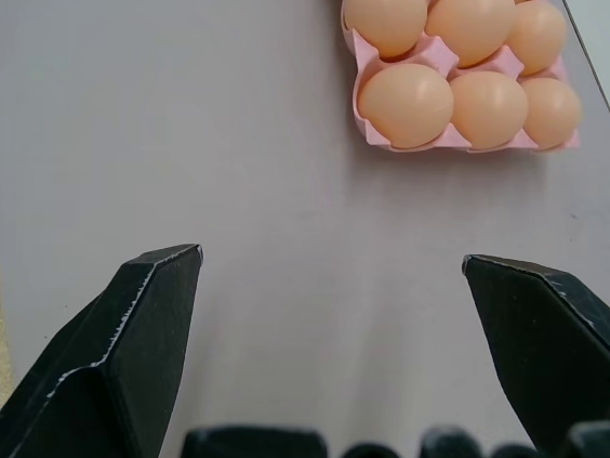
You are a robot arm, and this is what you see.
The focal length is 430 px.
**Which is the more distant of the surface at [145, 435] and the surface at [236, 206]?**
The surface at [236, 206].

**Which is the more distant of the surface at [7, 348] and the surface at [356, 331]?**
The surface at [356, 331].

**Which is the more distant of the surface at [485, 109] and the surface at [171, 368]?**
The surface at [485, 109].

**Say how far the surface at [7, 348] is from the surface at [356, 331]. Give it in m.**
0.135 m.

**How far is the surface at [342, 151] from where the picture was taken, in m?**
0.219 m.

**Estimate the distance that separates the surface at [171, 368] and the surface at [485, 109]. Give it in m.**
0.194 m.

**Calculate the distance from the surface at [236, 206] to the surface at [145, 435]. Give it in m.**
0.130 m.

